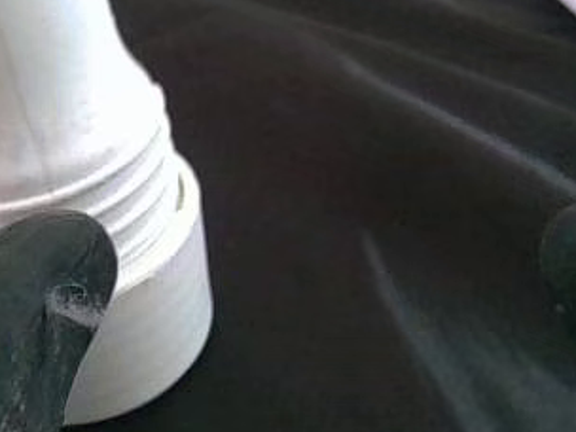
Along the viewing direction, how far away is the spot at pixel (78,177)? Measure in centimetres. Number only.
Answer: 11.8
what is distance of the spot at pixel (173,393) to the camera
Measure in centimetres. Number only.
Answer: 17.0
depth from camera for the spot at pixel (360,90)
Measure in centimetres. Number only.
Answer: 26.4
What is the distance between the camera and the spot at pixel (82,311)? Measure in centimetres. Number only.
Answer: 9.0
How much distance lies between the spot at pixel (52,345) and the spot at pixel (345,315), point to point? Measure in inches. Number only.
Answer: 4.6
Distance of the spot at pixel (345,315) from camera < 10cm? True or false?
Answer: False
